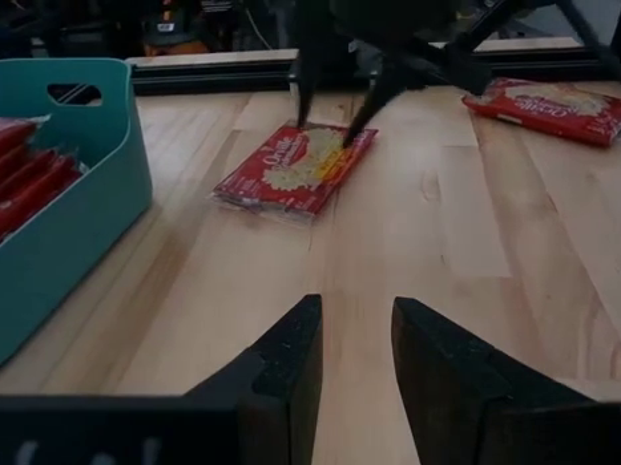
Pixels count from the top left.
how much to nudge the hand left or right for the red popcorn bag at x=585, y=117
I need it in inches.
10.0 in to the right
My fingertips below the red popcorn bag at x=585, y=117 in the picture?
yes
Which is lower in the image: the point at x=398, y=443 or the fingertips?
the point at x=398, y=443
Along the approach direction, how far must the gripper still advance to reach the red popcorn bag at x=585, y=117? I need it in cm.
35.6 cm
